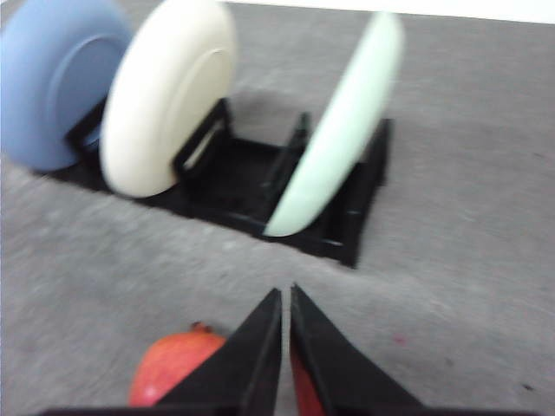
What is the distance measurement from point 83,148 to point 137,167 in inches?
5.01

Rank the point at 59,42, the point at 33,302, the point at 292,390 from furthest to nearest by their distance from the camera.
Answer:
1. the point at 33,302
2. the point at 59,42
3. the point at 292,390

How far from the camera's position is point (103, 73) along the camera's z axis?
39.8cm

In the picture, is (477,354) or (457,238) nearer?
(477,354)

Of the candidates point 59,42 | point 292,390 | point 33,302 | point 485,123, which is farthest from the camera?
point 485,123

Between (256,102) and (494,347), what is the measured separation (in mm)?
385

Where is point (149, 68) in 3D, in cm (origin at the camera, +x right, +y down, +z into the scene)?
(-9.4, -9.6, 27.3)

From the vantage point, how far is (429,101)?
485mm

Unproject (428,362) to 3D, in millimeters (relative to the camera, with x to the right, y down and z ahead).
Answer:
(107, 116, 294)

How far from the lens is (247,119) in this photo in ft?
1.64

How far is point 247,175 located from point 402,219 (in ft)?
0.56

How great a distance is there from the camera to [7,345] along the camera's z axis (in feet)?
1.10

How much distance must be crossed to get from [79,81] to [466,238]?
387mm

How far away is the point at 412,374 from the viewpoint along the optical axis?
0.951 feet

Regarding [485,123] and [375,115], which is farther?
[485,123]

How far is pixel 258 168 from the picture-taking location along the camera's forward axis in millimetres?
435

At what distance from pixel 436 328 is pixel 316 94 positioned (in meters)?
0.33

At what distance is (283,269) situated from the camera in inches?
14.04

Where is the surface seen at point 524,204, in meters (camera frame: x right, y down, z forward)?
(0.228, -0.003, 0.375)

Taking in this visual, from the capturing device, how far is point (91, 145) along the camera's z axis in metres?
0.43

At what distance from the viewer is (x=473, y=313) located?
0.31 meters

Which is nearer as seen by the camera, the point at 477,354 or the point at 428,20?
the point at 477,354

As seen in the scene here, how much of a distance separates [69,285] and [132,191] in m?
0.11
